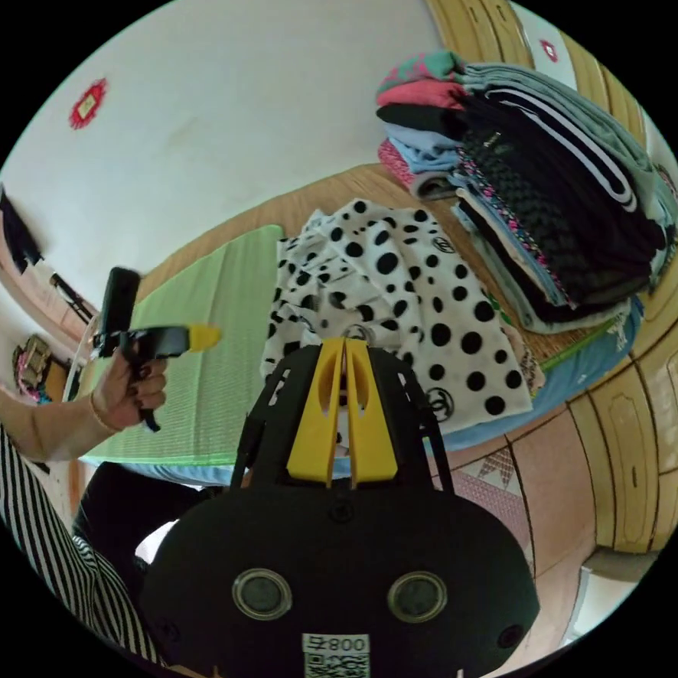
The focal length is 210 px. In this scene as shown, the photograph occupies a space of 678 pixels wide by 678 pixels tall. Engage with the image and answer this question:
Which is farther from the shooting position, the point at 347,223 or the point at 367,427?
the point at 347,223

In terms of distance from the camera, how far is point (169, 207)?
70.7 centimetres

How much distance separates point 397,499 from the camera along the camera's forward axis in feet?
0.148

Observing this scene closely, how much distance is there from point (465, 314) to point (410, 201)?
1.550 ft

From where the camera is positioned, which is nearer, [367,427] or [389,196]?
[367,427]

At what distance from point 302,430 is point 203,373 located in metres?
0.450

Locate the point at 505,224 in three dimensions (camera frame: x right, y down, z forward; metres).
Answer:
(0.293, -0.206, 0.280)

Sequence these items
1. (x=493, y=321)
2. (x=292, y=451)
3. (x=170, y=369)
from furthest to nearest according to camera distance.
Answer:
1. (x=170, y=369)
2. (x=493, y=321)
3. (x=292, y=451)

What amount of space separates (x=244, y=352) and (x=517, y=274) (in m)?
0.534

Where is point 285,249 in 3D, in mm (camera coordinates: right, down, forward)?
(-88, -146, 328)

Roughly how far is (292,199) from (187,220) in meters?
0.545

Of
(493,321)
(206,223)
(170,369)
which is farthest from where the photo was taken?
(206,223)

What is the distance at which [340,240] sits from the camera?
0.300 metres

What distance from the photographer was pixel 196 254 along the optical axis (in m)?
0.761

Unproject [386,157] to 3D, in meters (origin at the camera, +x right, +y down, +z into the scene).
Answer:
(0.167, -0.646, 0.593)

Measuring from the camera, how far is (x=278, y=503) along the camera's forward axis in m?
0.044

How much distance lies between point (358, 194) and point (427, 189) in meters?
0.229

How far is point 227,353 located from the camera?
0.420 metres

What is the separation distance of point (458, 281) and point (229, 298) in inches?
20.23

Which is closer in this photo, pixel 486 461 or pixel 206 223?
pixel 486 461

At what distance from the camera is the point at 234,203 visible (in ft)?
2.626

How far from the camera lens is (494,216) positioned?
0.300 metres

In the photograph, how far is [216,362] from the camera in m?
0.418
